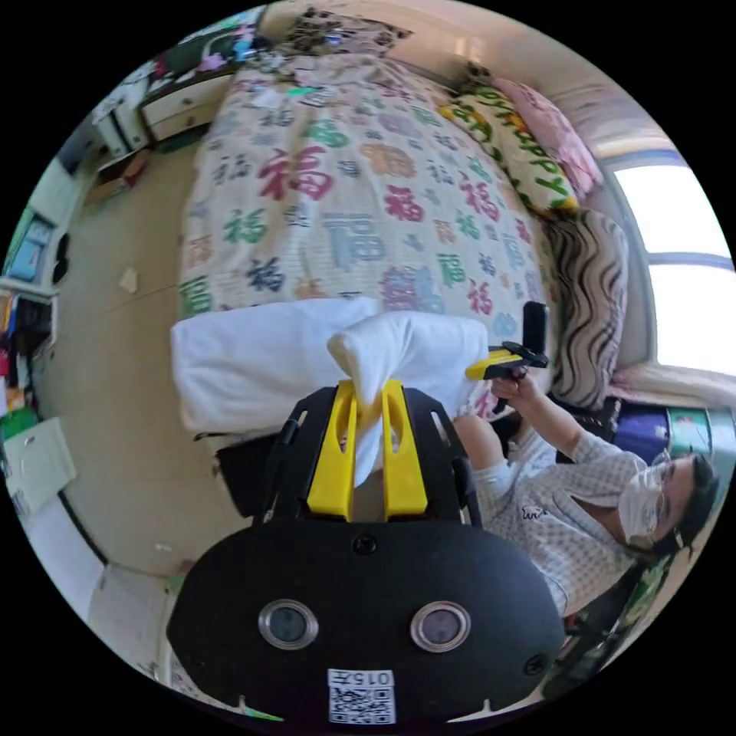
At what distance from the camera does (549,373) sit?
82.1cm

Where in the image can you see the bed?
(360,192)
